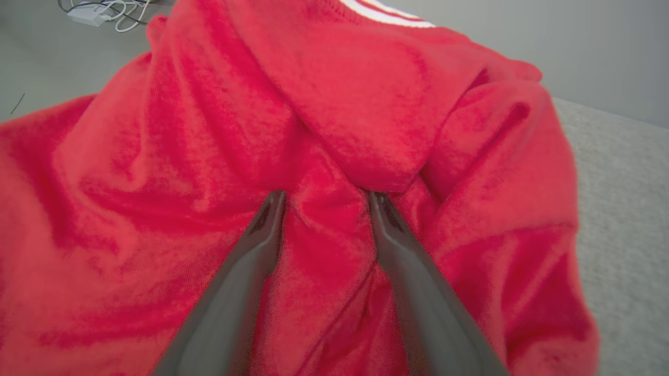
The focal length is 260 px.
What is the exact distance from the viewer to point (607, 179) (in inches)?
4.08

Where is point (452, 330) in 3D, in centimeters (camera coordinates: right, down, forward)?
(2.8, 3.4, 5.8)

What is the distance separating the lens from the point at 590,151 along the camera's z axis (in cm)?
11.3

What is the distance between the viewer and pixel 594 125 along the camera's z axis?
0.122 meters

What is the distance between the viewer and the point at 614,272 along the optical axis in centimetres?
8.4

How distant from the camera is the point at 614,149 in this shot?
11.2cm

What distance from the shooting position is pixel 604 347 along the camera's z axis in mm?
73

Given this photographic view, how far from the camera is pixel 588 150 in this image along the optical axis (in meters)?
0.113

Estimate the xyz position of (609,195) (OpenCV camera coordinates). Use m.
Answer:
(0.114, 0.005, 0.100)

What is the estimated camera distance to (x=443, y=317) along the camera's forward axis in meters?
0.061

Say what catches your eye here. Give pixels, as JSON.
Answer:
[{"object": "crumpled red fleece garment", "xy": [366, 104]}]
